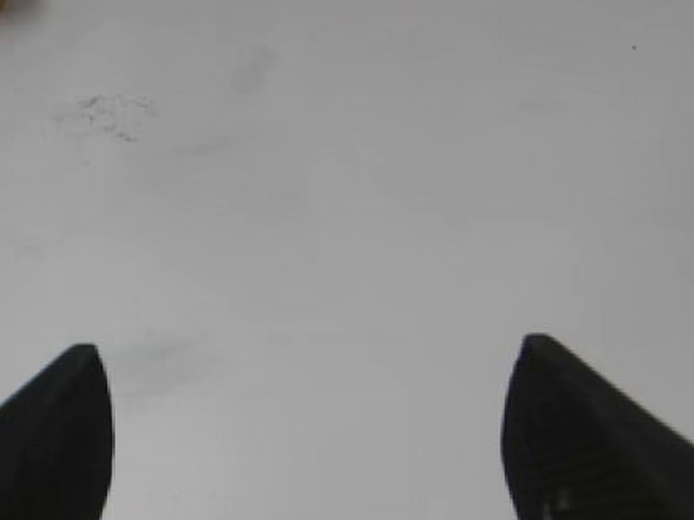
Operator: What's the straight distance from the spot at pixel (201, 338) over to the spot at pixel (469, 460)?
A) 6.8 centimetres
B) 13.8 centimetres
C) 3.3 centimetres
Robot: B)
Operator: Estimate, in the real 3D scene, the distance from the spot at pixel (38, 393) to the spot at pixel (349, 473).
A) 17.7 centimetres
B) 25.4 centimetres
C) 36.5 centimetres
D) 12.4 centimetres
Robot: B)
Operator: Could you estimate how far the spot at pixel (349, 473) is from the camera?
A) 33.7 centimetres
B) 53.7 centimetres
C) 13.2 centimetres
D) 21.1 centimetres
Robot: A)
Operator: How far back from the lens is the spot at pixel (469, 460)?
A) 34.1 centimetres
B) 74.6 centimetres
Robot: A)
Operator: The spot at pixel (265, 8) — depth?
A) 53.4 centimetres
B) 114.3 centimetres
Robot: A)
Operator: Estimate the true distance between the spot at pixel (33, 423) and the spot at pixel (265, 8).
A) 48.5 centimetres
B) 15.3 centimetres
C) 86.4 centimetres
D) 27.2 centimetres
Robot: A)
